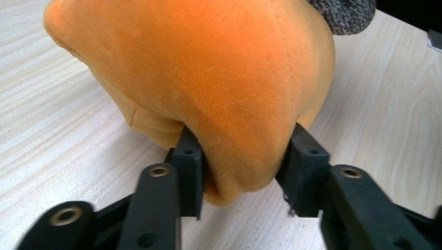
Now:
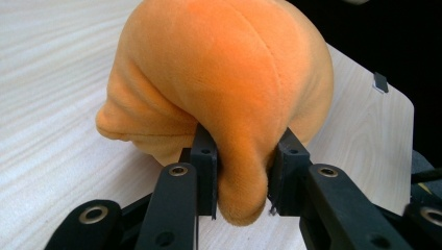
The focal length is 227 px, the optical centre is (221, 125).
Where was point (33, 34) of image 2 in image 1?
hidden
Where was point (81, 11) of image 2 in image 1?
out of view
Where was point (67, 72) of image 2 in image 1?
hidden
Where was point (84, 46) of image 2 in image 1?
hidden
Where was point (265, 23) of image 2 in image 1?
out of view
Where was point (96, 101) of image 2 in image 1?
hidden
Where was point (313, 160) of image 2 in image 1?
[368, 134]
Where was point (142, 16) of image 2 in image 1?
out of view
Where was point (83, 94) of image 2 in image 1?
hidden
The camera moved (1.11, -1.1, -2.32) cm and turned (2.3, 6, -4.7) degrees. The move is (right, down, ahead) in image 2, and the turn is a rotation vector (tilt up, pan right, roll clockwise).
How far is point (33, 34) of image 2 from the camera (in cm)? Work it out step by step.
In image 1: hidden, so can't triangulate
Estimated depth ≈ 20.8 cm
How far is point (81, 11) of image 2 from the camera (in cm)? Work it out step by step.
In image 1: out of view, so can't triangulate
Estimated depth ≈ 24.7 cm
